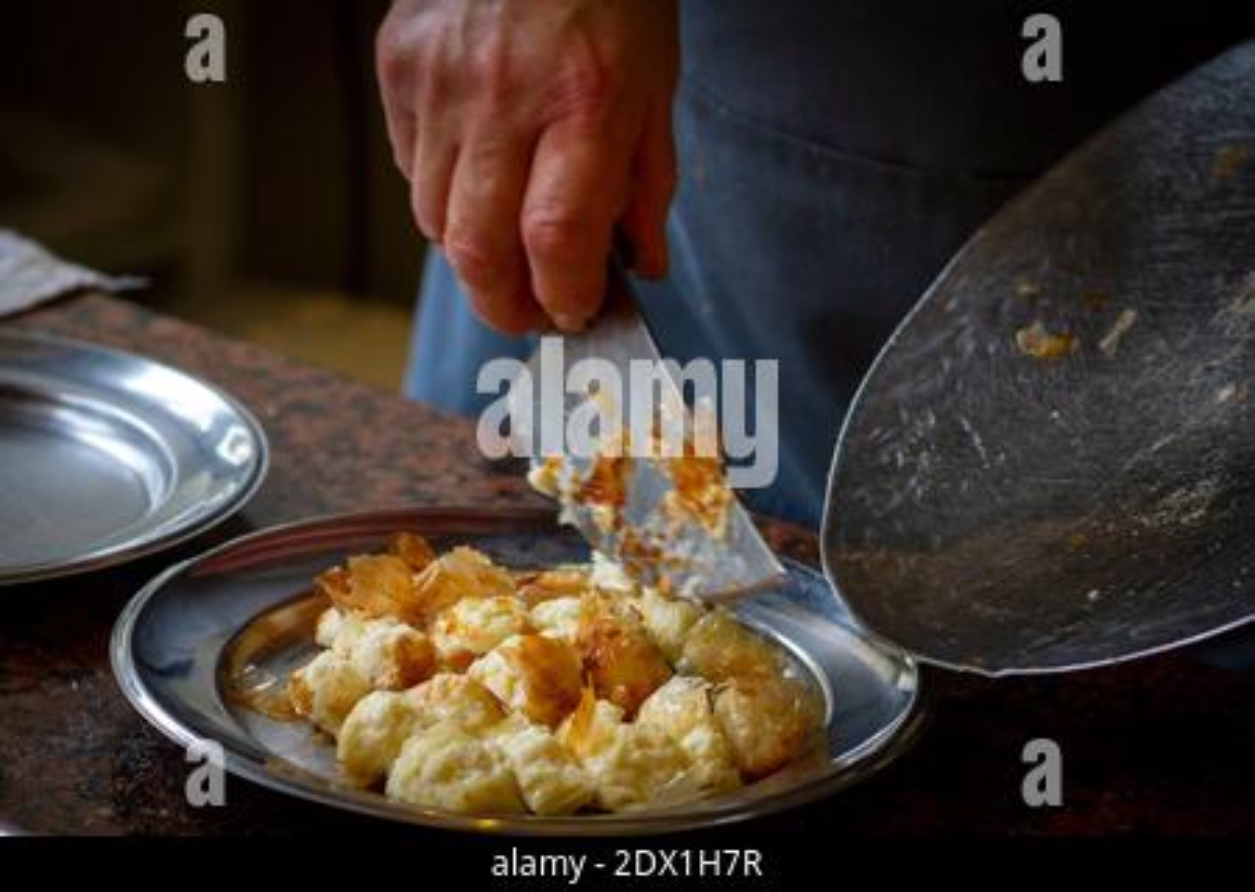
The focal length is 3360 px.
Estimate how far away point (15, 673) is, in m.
1.04
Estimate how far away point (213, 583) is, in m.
1.07
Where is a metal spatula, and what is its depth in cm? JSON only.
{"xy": [653, 483], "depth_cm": 106.8}
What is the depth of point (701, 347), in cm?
137.8
